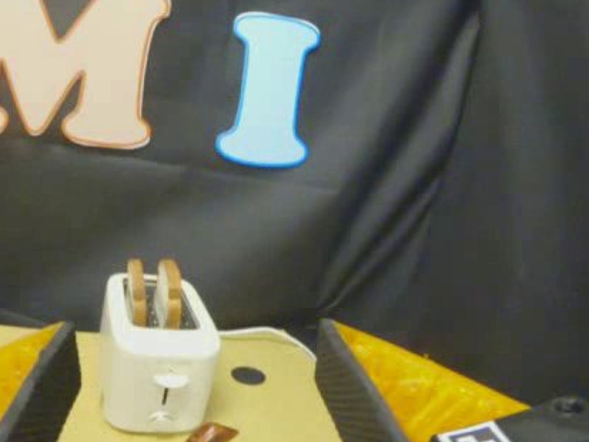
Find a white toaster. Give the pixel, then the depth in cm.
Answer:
(159, 354), 44.3 cm

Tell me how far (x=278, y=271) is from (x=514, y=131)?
56.9 centimetres

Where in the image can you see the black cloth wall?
(574,166)

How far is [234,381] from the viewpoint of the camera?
0.647 m

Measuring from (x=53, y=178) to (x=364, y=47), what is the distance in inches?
25.63

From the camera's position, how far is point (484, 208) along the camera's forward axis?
0.883 metres

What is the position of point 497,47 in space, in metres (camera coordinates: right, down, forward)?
(0.479, -0.411, 0.902)

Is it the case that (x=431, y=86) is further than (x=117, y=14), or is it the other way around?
(x=431, y=86)

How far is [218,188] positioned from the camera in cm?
78.2

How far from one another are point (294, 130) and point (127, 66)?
12.74 inches

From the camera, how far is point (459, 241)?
2.965 ft

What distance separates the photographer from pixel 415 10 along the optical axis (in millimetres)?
877

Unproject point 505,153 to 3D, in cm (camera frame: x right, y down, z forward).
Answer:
(44.0, -13.6, 86.7)

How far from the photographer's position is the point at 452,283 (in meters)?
0.901

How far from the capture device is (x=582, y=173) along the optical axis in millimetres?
757

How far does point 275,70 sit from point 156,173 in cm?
29.9

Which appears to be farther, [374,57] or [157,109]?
[374,57]

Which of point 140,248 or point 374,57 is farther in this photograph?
point 374,57

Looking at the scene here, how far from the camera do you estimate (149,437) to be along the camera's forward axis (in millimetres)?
488
